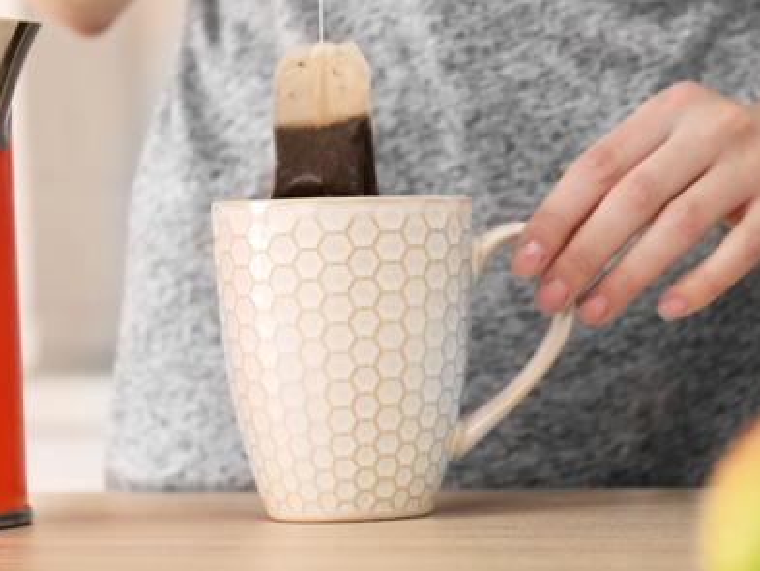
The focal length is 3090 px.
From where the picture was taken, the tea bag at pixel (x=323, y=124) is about 1.08 m away.
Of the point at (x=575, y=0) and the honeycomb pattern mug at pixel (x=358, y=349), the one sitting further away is the point at (x=575, y=0).
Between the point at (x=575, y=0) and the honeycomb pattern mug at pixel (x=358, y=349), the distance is 0.26 m.
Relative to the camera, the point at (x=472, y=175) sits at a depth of 1.25 m.
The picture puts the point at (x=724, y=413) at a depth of 1.26 m.
